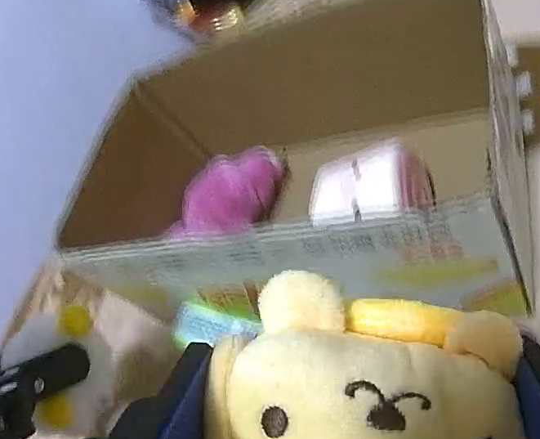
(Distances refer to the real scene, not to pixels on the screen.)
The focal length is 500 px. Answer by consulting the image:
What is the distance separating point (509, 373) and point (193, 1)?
125.8cm

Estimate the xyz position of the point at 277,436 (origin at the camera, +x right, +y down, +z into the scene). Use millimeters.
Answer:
(0, 45, 98)

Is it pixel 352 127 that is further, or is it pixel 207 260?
pixel 352 127

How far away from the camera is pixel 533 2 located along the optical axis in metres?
0.35

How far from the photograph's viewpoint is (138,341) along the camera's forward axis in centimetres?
37.1

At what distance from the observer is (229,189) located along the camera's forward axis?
336mm

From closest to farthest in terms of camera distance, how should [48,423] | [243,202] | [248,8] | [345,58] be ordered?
[48,423] < [345,58] < [243,202] < [248,8]

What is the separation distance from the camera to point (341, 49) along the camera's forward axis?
0.955 feet

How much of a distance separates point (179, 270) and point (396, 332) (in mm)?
164

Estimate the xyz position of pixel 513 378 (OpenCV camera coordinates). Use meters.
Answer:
(0.055, 0.038, 0.103)

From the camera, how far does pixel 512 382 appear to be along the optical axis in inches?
4.05

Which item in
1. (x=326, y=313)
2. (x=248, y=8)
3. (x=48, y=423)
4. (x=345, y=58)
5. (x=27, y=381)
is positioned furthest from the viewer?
(x=248, y=8)

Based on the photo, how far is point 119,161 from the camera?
341mm

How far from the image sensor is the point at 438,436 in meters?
0.09

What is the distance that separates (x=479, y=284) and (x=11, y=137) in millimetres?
1212

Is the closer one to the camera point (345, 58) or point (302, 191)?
point (345, 58)

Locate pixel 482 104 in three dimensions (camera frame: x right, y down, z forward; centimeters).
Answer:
(13.4, -7.5, 29.7)

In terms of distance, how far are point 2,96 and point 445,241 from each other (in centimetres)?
121.0

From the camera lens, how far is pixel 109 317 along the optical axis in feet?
1.34

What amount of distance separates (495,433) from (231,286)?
7.25 inches

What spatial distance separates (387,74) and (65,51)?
44.16 inches

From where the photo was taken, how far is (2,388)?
0.17 metres

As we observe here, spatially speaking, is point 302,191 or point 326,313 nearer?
point 326,313
